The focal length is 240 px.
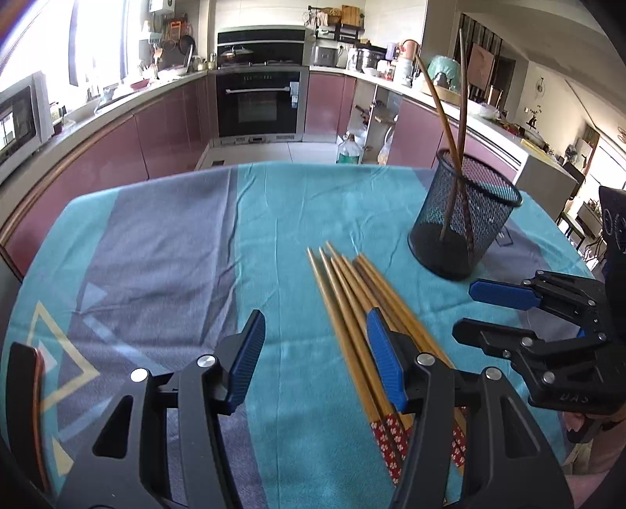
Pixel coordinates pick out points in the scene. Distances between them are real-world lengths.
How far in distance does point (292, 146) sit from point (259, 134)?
370mm

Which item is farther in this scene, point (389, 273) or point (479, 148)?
point (479, 148)

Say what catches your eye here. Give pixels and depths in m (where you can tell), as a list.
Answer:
- black mesh cup (466, 227)
- oven (260, 102): 1.885 m
- cloth-covered table (164, 251): 0.196 m

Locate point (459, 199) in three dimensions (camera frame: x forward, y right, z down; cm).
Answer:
(15.7, 11.0, -4.0)

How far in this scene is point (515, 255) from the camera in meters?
0.238

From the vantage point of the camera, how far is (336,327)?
0.538ft

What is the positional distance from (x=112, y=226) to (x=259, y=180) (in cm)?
19.3

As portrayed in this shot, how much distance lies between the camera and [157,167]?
91.8 centimetres

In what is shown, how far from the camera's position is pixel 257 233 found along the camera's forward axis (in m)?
0.223

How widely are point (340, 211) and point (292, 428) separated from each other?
8.35 inches

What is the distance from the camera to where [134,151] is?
67.3cm

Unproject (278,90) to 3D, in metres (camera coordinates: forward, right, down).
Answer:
(1.823, -0.336, -1.475)

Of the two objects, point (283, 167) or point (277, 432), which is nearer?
point (277, 432)

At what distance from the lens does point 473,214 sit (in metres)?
0.154

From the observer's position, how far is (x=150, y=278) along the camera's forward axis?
0.173m

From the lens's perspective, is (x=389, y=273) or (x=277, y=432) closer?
(x=277, y=432)

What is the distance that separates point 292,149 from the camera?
82.76 inches

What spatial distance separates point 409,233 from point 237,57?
93.94 inches
